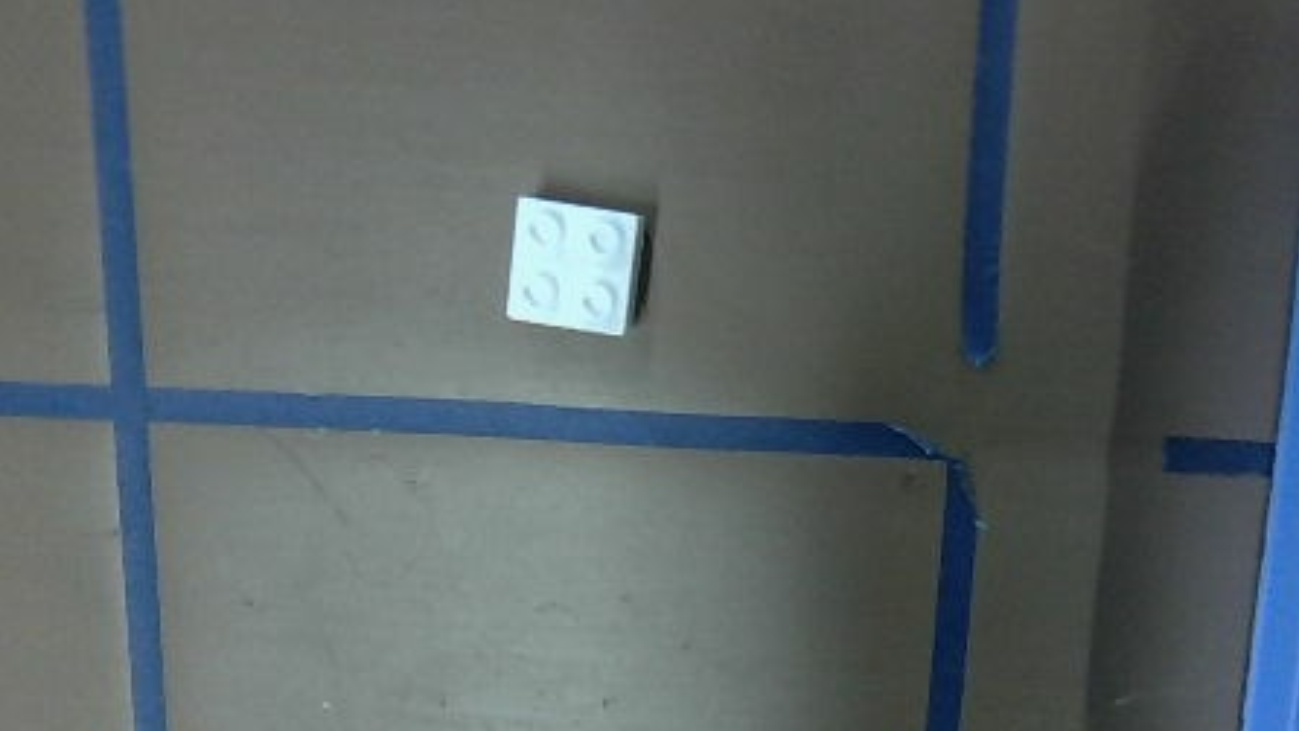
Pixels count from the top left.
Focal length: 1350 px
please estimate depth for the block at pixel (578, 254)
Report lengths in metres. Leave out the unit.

0.363

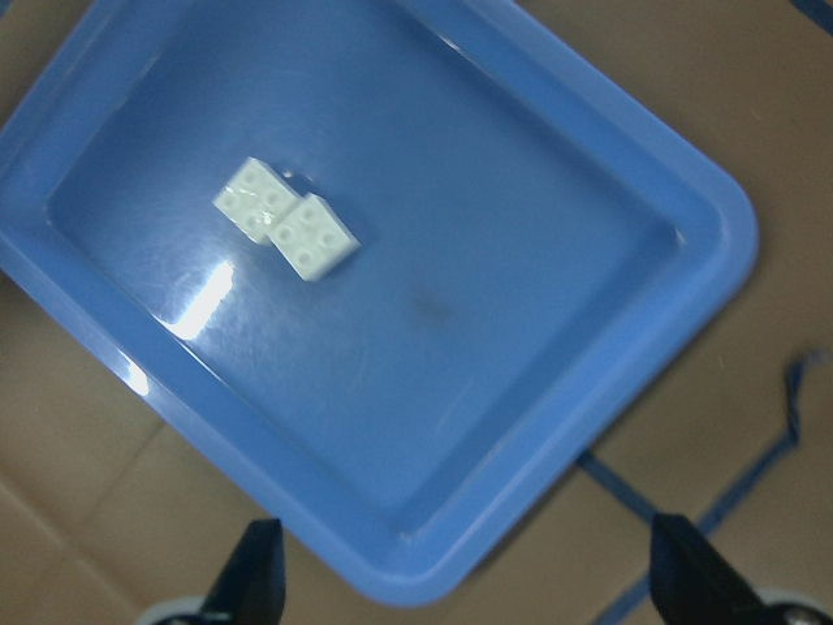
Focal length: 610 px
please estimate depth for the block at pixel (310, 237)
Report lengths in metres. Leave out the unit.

0.309

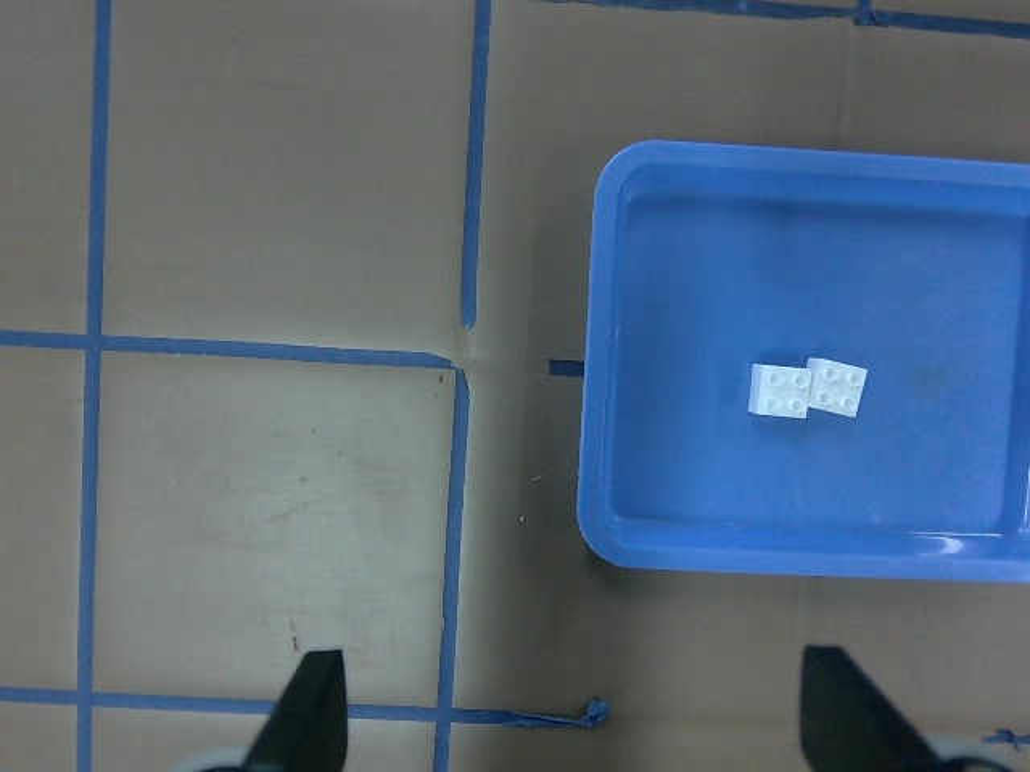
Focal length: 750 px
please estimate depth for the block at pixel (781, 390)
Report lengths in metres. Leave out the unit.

0.478

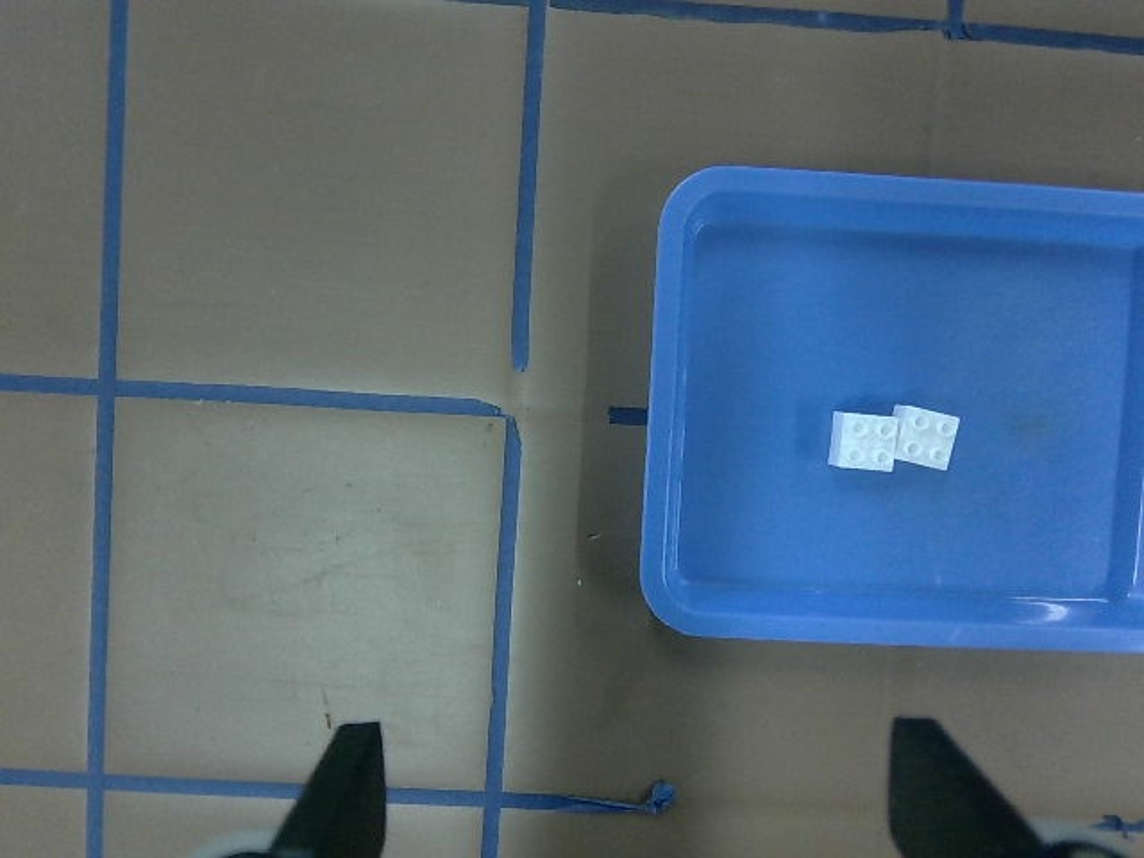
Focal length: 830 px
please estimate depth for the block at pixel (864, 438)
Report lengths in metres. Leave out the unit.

0.482

